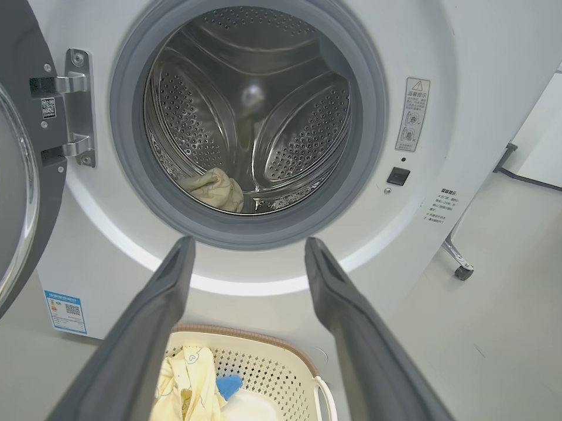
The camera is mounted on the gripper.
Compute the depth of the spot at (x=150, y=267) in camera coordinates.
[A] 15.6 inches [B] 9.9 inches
A
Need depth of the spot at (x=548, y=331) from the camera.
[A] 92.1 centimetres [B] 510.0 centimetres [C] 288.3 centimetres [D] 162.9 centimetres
A
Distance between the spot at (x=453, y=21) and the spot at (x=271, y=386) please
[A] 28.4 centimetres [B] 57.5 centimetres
B
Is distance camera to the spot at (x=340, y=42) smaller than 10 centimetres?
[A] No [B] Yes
A
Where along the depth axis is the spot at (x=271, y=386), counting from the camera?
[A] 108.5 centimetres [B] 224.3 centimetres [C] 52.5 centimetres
C
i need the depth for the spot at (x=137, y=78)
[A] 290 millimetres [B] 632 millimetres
A
